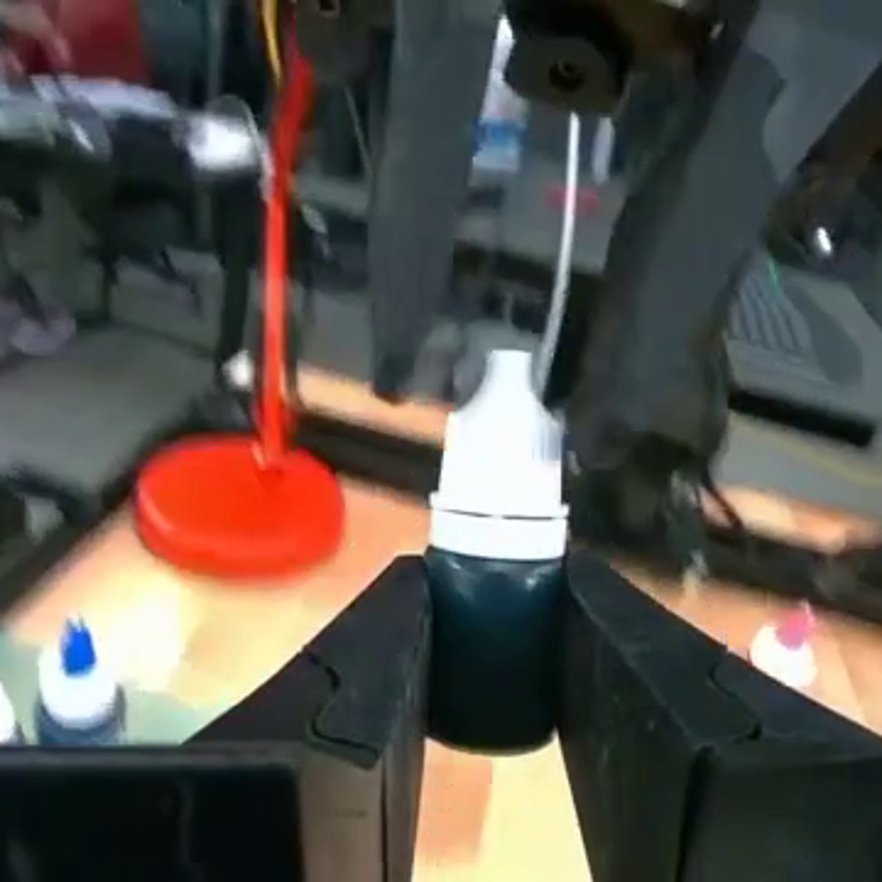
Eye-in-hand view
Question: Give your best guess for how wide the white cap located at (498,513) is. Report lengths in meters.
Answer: About 0.015 m

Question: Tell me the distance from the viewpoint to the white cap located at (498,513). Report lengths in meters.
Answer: About 0.100 m

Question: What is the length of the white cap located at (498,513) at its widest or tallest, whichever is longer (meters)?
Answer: About 0.027 m

